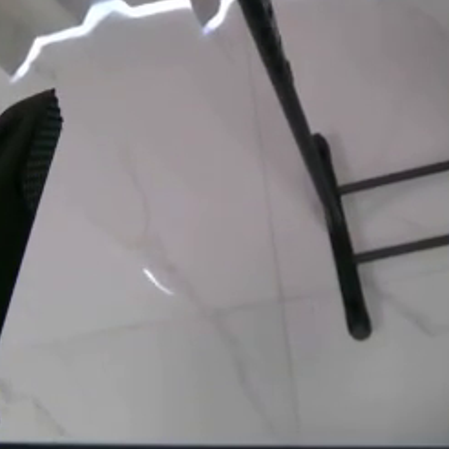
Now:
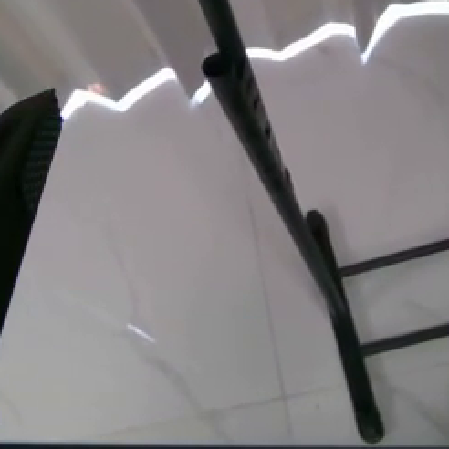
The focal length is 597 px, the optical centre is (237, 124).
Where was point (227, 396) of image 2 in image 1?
[228, 296]
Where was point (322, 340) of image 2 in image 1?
[318, 249]
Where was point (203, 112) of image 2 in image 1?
[215, 38]
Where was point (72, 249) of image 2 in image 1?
[90, 164]
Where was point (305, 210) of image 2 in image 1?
[309, 134]
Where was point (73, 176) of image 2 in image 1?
[93, 99]
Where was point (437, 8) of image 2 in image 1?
out of view
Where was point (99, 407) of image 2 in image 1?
[111, 303]
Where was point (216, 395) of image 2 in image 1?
[218, 294]
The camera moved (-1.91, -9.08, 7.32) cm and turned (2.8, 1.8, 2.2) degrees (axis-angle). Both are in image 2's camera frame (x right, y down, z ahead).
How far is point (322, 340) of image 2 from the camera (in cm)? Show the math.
Same point in image 1: (318, 249)
Lens distortion: small
Corrected for the turn = (318, 249) rotated by (-2.8, -1.8, -2.2) degrees = (305, 276)
Shift in y = 276 - 340 = -64 px
Pixels from centre = 276 - 124 = 152 px
Depth = (focal length * move down - pixels from centre * move ahead) / shift = (597 * (-9.08) - 152 * 7.32) / (-64) = (-5420.76 - 1112.64) / (-64) = -6533.4 / (-64) = 102.1 cm
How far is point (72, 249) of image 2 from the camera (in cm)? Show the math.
Same point in image 1: (90, 164)
Lens distortion: small
Corrected for the turn = (90, 164) rotated by (-2.8, -1.8, -2.2) degrees = (71, 200)
Shift in y = 200 - 249 = -49 px
Pixels from centre = 200 - 124 = 76 px
Depth = (focal length * move down - pixels from centre * move ahead) / shift = (597 * (-9.08) - 76 * 7.32) / (-49) = (-5420.76 - 556.32) / (-49) = -5977.08 / (-49) = 122.0 cm
